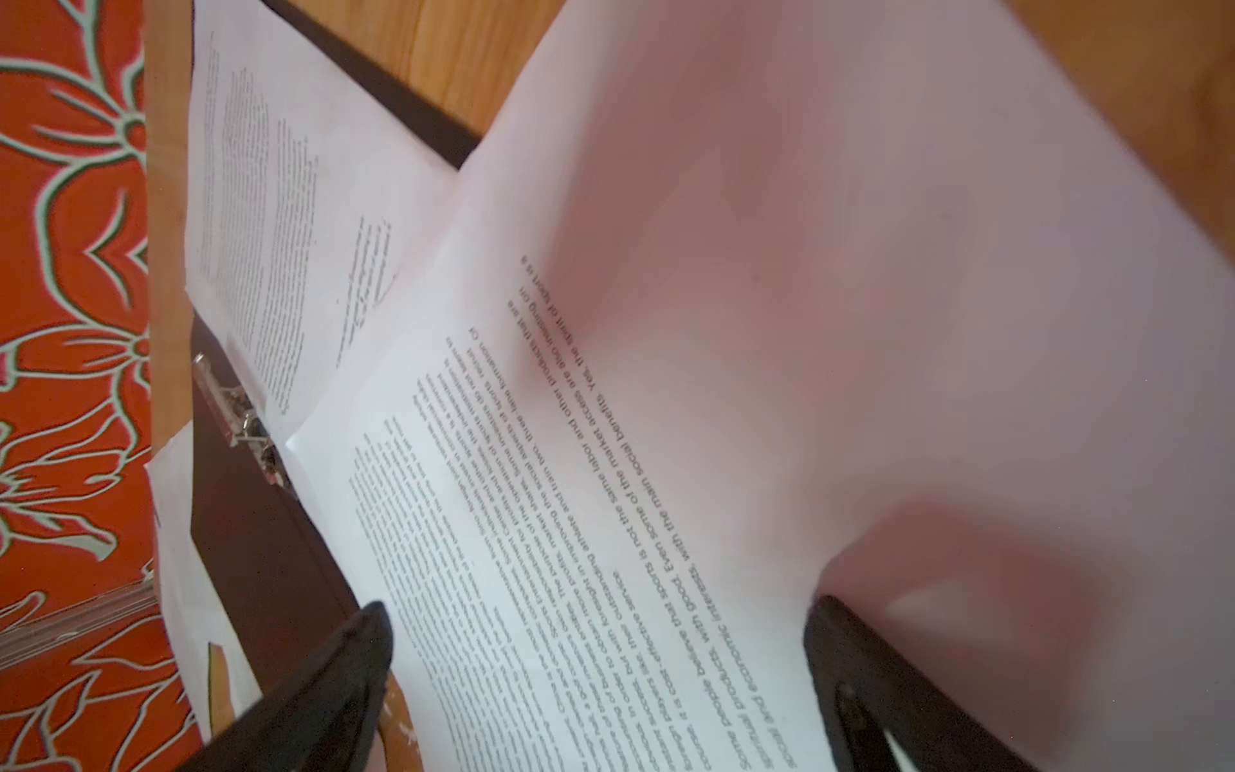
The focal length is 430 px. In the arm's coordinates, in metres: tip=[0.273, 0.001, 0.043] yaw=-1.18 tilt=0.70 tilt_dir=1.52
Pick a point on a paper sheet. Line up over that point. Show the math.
Paper sheet: pixel (319, 191)
Where the gripper would land: (665, 553)
Error right in the image ≈ -0.176 m
Error up in the image ≈ 0.106 m
Image right, in the arm's axes = (cos(yaw), sin(yaw)) = (cos(-1.18), sin(-1.18)) = (0.381, -0.925)
Image up, in the arm's axes = (-sin(yaw), cos(yaw)) = (0.925, 0.381)
Move = error right × image right + error up × image up = -0.176 × (0.381, -0.925) + 0.106 × (0.925, 0.381) = (0.031, 0.203) m
New position = tip + move = (0.273, 0.001) + (0.031, 0.203) = (0.304, 0.204) m
Distance to move = √(0.031² + 0.203²) = 0.205 m
Lined up to begin with (within 0.02 m)? 0.205 ≥ 0.02, so no
